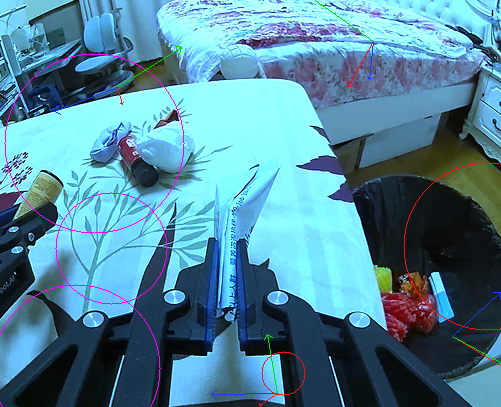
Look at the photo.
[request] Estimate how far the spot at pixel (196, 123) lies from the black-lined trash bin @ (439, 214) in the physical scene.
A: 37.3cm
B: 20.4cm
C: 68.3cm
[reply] A
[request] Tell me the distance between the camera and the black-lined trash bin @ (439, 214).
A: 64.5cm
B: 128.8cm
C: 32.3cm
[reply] C
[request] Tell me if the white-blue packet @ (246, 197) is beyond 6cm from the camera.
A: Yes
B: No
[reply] A
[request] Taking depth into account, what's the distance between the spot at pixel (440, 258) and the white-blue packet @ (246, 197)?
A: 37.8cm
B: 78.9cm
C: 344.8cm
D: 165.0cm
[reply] A
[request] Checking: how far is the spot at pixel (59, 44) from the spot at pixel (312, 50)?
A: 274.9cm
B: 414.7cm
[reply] A
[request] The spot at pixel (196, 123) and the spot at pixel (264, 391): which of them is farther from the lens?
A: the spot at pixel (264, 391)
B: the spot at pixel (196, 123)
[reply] B
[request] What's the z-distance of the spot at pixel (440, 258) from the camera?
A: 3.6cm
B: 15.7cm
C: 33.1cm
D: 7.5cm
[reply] C
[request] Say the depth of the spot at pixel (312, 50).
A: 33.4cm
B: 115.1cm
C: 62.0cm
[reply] C
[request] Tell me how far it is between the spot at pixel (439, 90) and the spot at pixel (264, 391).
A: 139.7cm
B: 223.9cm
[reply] A
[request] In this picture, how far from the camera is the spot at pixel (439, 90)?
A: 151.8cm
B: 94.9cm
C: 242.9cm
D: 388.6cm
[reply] B
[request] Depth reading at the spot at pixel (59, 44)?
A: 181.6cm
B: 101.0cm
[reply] A
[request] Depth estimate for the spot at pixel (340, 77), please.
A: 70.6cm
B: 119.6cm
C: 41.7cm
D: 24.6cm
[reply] A
